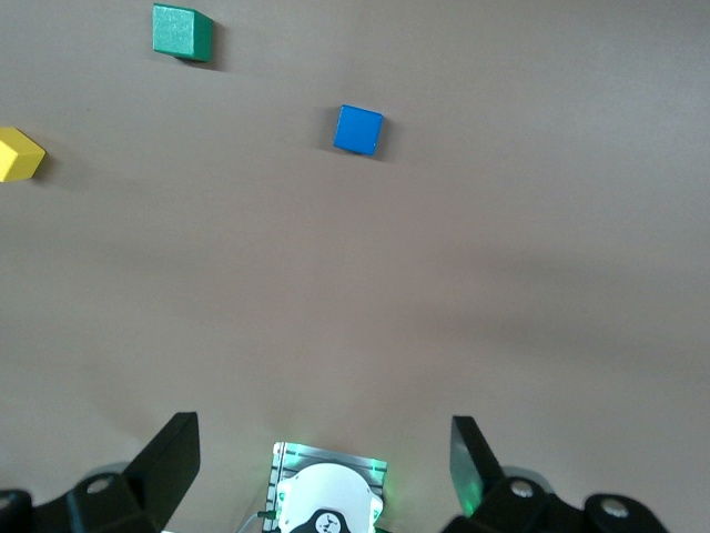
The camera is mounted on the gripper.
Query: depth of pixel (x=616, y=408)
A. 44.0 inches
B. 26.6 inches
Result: B.
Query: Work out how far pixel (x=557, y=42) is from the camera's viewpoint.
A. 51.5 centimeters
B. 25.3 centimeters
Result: A.
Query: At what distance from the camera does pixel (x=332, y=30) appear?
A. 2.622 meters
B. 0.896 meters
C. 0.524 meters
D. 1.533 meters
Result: C.
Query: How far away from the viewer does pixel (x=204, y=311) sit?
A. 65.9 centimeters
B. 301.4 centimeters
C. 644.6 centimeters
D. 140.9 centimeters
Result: A.
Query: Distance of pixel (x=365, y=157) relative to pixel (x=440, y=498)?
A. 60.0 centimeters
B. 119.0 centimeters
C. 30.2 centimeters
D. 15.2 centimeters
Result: A.
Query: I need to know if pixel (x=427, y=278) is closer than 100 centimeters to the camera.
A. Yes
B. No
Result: A.
